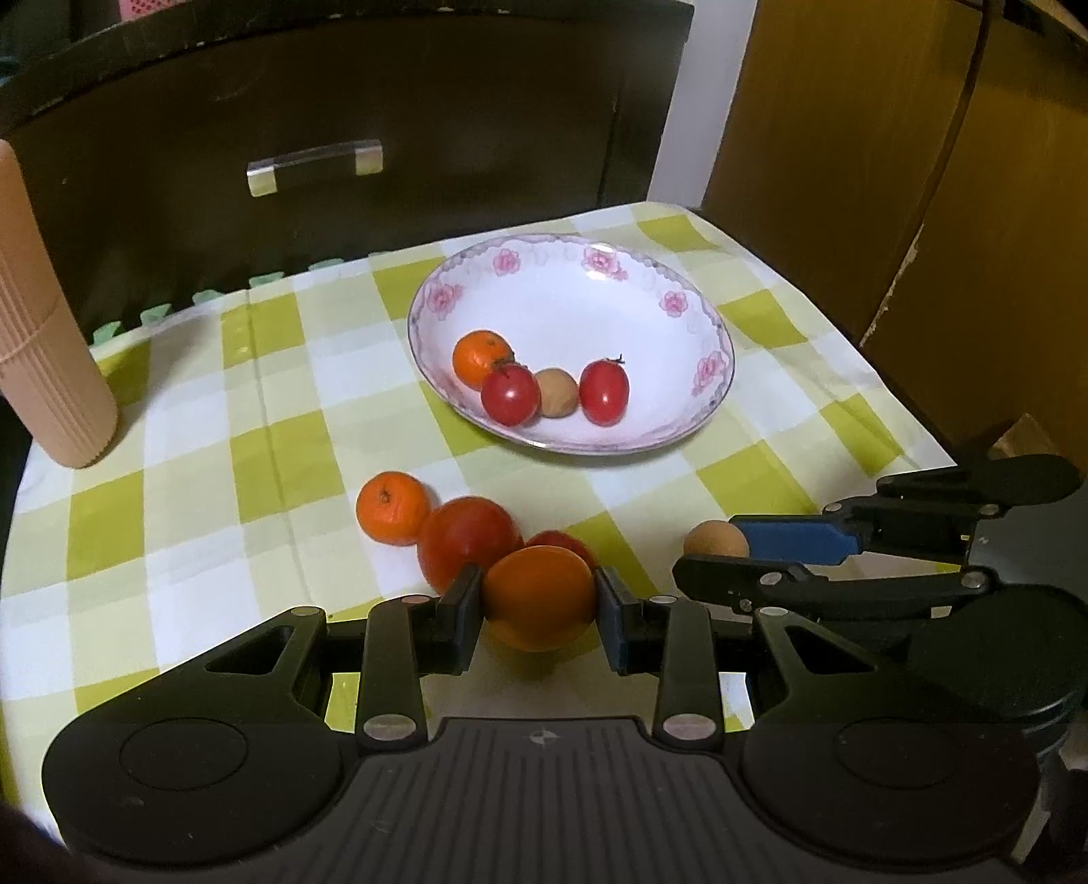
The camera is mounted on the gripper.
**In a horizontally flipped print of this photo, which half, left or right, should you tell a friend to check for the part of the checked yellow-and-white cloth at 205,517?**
right

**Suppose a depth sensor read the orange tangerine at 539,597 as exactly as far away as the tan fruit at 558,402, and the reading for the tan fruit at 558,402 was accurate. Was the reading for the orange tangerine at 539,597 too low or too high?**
too high

